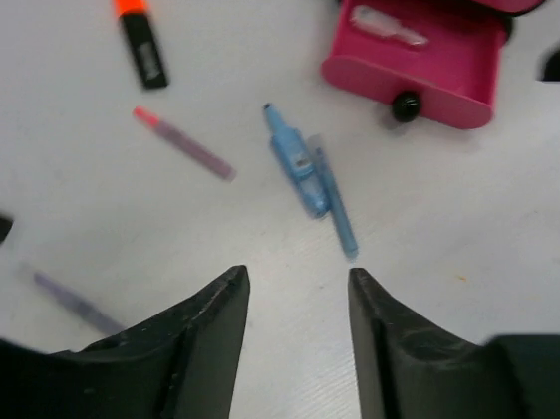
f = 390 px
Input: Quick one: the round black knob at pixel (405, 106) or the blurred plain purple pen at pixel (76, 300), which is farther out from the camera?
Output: the round black knob
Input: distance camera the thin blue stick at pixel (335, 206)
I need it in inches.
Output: about 13.9 inches
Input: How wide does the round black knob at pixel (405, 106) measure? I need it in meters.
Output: about 0.028 meters
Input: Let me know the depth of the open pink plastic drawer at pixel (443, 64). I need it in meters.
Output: about 0.424 meters
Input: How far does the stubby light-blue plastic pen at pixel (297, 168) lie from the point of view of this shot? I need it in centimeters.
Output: about 34.9 centimeters
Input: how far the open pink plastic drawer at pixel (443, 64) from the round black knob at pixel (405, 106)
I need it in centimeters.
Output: about 10.2 centimeters
